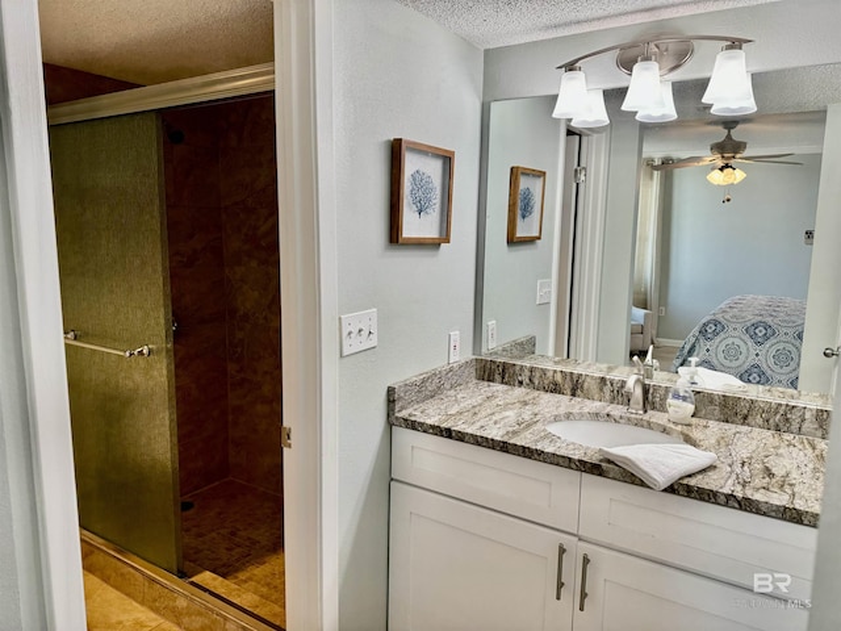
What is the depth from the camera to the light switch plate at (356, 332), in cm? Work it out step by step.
Opposite edges: (376, 309), (341, 356)
Real size parallel to the image plane ≈ 15.7 cm
Size in pixels = √((376 − 341)² + (356 − 309)²) = 59 px
Focal length ≈ 580 px
Distance from the camera = focal length × real size ÷ size in pixels = 580 × 15.7 ÷ 59 = 154.3 cm
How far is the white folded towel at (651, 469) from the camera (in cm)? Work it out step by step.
Opposite edges: (604, 458), (718, 458)
Real size parallel to the image plane ≈ 26.1 cm
Size in pixels = 718 − 604 = 114 px
Distance from the camera = focal length × real size ÷ size in pixels = 580 × 26.1 ÷ 114 = 132.8 cm
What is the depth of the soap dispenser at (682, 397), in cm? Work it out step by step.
Opposite edges: (680, 375), (680, 424)
Real size parallel to the image plane ≈ 14.2 cm
Size in pixels = 424 − 375 = 49 px
Distance from the camera = focal length × real size ÷ size in pixels = 580 × 14.2 ÷ 49 = 168.1 cm
